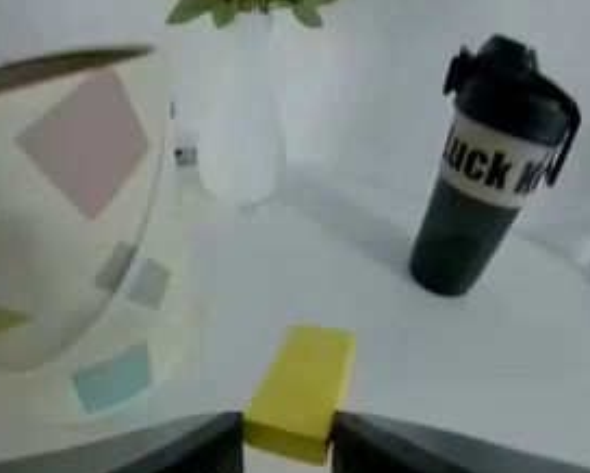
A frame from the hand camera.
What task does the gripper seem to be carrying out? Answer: It seems to be picking up or moving a yellow block.
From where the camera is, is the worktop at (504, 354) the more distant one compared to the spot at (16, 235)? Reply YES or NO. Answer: YES
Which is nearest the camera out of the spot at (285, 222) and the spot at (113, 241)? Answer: spot at (113, 241)
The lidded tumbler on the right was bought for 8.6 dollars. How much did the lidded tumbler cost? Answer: 8.6 dollars
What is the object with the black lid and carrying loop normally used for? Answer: Holding a drink
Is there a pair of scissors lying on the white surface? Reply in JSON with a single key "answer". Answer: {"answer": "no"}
